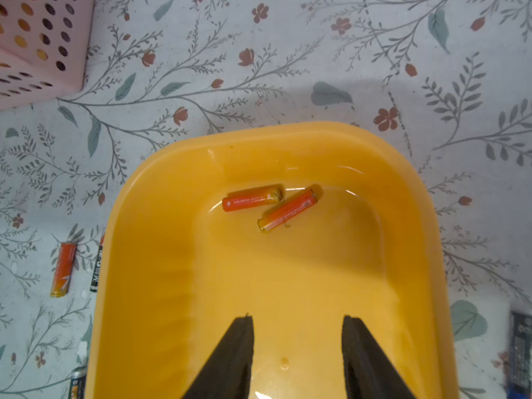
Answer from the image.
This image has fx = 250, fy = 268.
Prompt: Gripper needs to go left or right to reach the orange battery near (268, 194)? Tell me briefly.
Response: Left!

Prompt: For alignment with the black battery near (76, 393), how should the TCP move across and up or down in its own frame? Tell me briefly.
Response: 0.176 metres left and 0.136 metres down should do it.

Prompt: My fingers vs the reddish battery near (303, 200): how far apart, left to right? Tell me briefly.
Response: 0.003 metres right or so.

Prompt: How far must I push the gripper forward so the fingertips line up with the reddish battery near (303, 200)? Tell me briefly.
Response: 0.087 metres.

